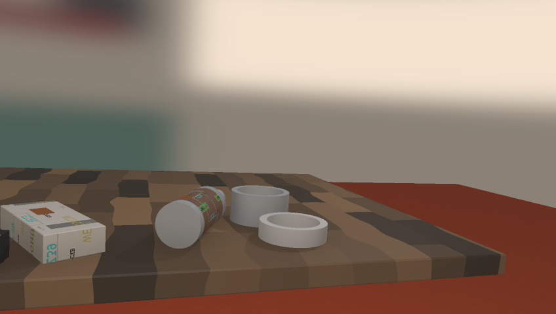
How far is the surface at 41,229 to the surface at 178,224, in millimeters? 145 millimetres
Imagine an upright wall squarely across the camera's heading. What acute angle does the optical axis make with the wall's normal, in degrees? 6°
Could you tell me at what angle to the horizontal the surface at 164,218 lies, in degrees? 90°
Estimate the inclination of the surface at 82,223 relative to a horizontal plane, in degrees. 0°
